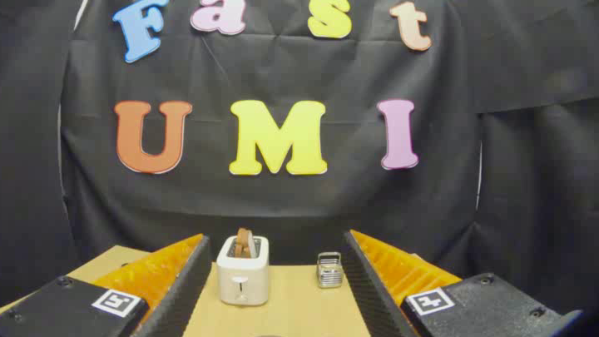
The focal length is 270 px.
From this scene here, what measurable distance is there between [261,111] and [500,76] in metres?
1.040

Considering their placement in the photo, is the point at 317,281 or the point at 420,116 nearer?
the point at 317,281

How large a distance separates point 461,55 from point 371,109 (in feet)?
2.004

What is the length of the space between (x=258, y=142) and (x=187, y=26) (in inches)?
25.12

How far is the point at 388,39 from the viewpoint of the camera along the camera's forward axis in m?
1.008

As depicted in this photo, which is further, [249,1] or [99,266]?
[249,1]

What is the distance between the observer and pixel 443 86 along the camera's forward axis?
3.418 feet

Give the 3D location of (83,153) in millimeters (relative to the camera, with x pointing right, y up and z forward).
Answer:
(-853, 32, 840)

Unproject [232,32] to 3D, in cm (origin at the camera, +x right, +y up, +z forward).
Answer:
(-26.0, 60.9, 92.8)

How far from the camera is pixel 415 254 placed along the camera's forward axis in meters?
1.044

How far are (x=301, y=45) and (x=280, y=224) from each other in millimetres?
784

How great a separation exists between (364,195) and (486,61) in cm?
89.1

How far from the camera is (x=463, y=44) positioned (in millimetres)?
1028

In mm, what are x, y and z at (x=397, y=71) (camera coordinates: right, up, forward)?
(416, 442, 1015)

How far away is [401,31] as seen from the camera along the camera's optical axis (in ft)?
3.310

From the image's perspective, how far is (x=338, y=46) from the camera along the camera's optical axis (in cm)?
98.4

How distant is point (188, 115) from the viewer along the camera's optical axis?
92.3 cm

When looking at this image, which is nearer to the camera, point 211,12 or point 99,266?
point 99,266

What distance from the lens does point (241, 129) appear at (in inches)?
37.27

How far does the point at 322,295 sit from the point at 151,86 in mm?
1024

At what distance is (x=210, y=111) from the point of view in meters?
0.934
